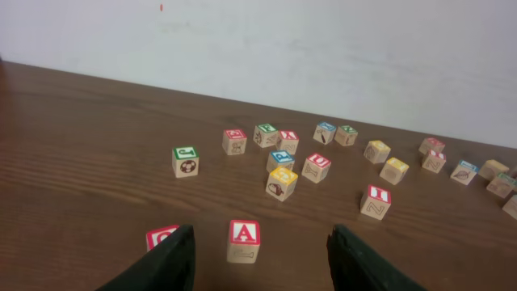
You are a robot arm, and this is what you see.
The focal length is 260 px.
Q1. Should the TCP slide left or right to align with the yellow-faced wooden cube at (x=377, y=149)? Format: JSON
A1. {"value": "right"}

